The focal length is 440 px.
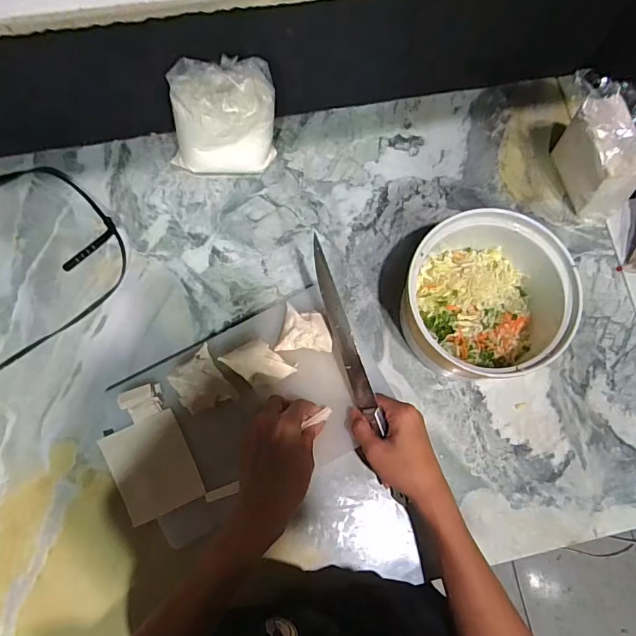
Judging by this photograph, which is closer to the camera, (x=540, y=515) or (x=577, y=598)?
(x=540, y=515)

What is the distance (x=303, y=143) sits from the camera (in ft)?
1.977

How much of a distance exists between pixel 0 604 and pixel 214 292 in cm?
40.2

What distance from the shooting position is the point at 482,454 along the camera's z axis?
1.619 feet

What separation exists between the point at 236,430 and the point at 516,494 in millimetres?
329

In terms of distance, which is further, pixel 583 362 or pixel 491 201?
pixel 491 201

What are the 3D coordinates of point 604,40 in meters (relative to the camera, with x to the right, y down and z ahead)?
(0.325, -0.309, 0.540)

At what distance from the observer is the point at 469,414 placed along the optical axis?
0.507 meters

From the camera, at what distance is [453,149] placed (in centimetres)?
60.8

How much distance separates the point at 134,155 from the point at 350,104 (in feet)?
0.920

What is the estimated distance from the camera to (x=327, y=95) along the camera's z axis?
598 mm

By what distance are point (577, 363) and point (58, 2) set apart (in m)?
0.568

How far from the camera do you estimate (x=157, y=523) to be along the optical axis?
452 millimetres

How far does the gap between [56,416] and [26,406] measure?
0.115ft

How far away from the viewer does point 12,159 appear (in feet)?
1.921

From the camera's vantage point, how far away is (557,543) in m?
0.464

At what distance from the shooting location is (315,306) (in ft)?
1.734

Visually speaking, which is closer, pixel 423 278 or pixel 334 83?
pixel 423 278

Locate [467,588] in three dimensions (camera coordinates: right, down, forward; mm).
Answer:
(138, 250, 374)

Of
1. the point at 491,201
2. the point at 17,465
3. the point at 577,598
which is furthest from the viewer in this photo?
the point at 577,598

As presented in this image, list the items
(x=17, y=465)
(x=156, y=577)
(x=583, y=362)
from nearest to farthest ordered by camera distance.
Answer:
1. (x=156, y=577)
2. (x=17, y=465)
3. (x=583, y=362)

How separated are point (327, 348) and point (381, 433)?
0.113 meters

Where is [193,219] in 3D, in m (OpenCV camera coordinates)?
(-0.152, -0.115, 0.569)
